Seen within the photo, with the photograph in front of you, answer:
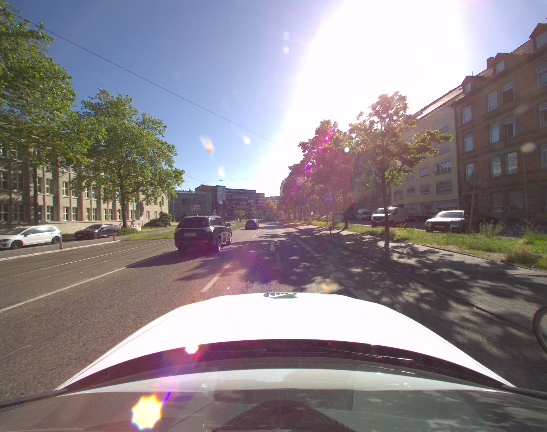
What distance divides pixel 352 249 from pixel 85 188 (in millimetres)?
36201

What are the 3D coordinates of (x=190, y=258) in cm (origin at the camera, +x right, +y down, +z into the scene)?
(-347, 172, 822)

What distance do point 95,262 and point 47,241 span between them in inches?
548

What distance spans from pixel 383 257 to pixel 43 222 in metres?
38.3

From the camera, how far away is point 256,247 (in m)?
11.1

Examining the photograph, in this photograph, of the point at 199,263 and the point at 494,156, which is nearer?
the point at 199,263

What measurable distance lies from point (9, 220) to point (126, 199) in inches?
429

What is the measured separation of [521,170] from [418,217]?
34.0 feet

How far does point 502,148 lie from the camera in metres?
20.8

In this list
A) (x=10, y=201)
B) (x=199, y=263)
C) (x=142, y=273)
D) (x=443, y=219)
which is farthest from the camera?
(x=10, y=201)

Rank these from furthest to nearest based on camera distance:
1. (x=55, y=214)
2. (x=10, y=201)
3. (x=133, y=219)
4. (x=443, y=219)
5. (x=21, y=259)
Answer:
(x=133, y=219)
(x=55, y=214)
(x=10, y=201)
(x=443, y=219)
(x=21, y=259)

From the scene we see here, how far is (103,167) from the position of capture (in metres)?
29.7

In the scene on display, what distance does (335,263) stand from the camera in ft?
22.4

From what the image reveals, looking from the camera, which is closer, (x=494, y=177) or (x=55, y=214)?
(x=494, y=177)

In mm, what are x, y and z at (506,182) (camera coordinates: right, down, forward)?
(23141, -3199, 20656)

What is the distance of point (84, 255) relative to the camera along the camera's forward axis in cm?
1028

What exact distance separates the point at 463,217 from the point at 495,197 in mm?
15259

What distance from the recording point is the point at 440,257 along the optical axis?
6.70 meters

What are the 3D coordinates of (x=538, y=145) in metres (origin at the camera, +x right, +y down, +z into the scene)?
(23.17, -6.09, 18.19)

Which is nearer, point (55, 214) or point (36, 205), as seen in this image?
point (36, 205)

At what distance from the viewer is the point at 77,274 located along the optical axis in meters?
6.48

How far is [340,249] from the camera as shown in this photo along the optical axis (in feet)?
31.5

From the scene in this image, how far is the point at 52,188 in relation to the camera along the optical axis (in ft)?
89.6
